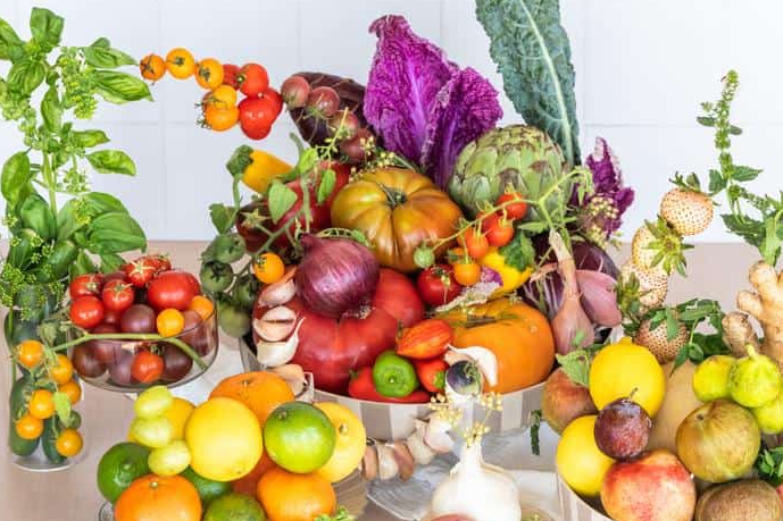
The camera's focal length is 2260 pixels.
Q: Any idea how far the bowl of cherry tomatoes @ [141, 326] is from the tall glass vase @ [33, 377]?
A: Roughly 0.11 m
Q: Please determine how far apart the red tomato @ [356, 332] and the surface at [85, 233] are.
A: Roughly 0.28 m
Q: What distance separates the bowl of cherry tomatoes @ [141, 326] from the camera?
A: Roughly 2.08 m
